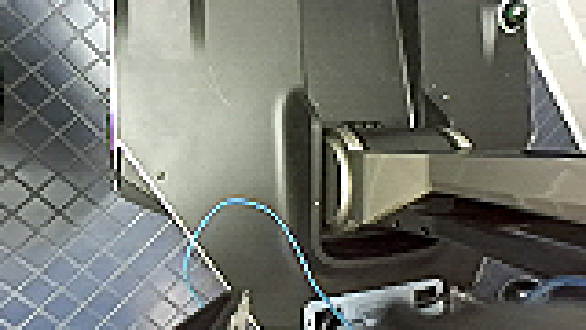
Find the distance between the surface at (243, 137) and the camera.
The camera depth at the surface at (243, 137) is 395 mm.
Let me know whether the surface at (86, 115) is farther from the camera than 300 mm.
Yes.
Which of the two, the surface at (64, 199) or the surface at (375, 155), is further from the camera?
Between the surface at (64, 199) and the surface at (375, 155), the more distant from the lens is the surface at (64, 199).
